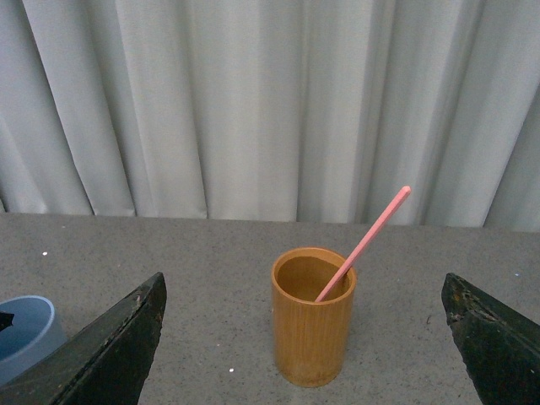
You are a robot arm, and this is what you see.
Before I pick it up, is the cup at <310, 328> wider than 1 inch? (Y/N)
Y.
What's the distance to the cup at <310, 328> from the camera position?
Roughly 30.9 centimeters.
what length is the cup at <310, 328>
It comes to about 14.9 centimeters.
